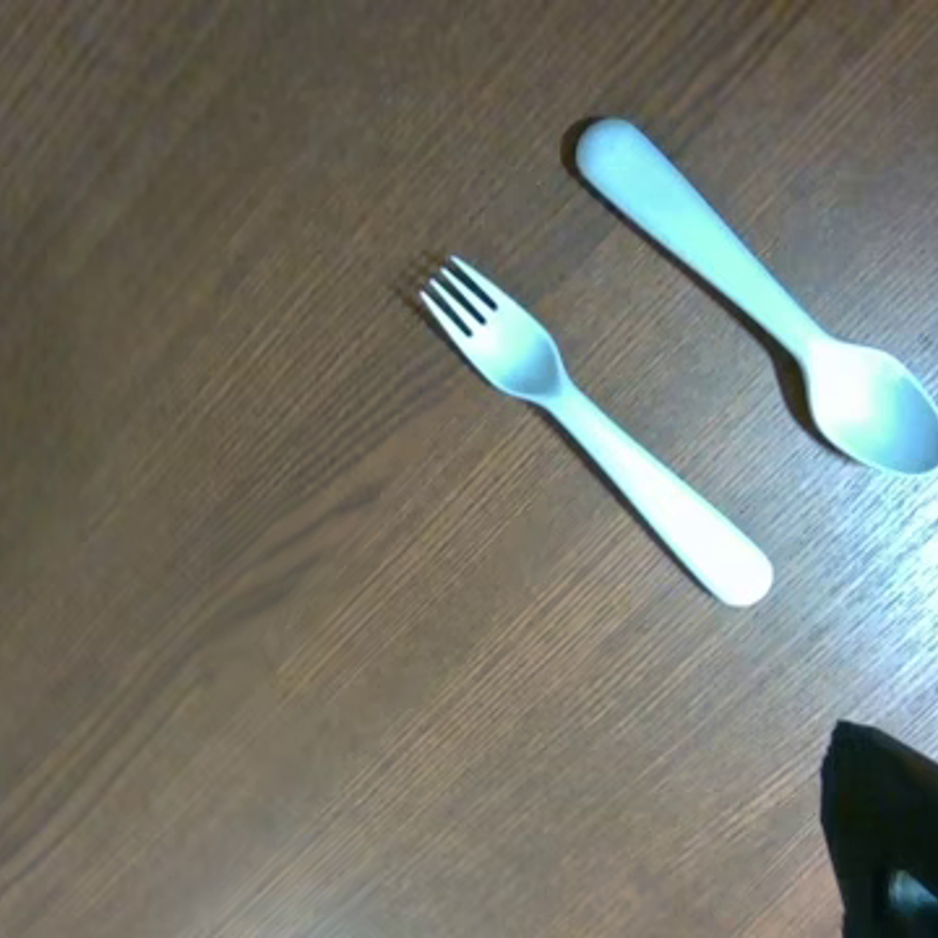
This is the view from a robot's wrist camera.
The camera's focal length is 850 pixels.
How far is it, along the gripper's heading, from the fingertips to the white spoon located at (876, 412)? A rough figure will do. 0.19 metres
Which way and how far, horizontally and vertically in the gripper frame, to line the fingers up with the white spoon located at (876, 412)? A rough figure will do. right by 0.17 metres, down by 0.03 metres
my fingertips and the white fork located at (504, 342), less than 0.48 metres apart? yes
